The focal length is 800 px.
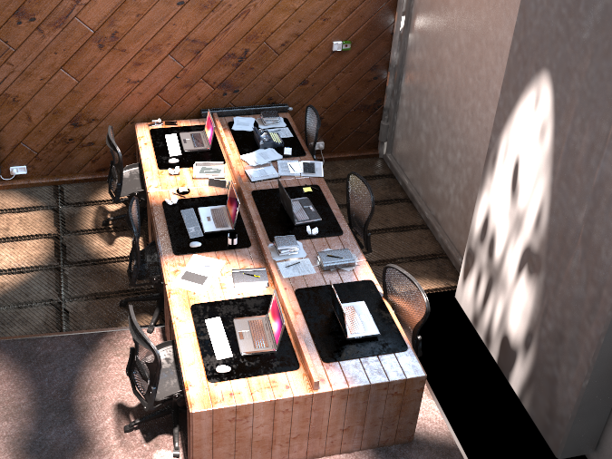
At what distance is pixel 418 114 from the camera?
8.83 m

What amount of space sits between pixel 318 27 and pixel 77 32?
2.56 m

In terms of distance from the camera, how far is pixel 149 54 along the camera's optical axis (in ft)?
27.5

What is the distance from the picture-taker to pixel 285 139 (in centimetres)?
861

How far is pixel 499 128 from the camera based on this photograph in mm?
6482

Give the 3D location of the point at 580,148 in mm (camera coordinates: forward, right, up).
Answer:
(5449, 1851, 549)

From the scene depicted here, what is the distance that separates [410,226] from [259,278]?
2.65m

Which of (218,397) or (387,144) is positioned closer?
(218,397)

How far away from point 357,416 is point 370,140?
14.8 feet

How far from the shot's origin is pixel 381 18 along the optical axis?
29.0 feet

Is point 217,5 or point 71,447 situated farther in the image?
point 217,5

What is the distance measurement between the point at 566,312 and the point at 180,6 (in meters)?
4.86

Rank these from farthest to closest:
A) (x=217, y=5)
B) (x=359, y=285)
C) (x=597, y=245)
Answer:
(x=217, y=5) > (x=359, y=285) > (x=597, y=245)

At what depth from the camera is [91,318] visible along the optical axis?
7250mm

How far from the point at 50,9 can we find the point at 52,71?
670mm

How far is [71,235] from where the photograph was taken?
821 centimetres

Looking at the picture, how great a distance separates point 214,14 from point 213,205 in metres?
2.18

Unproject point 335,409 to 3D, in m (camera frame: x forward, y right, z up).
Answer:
(5.92, 0.22, -1.30)

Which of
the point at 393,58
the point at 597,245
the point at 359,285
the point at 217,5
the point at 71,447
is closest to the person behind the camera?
the point at 597,245

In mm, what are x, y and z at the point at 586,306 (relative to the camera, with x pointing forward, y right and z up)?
(5609, 1924, -523)

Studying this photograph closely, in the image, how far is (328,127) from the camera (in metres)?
9.51

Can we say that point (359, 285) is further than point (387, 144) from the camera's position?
No

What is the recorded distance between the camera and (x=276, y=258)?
22.8ft
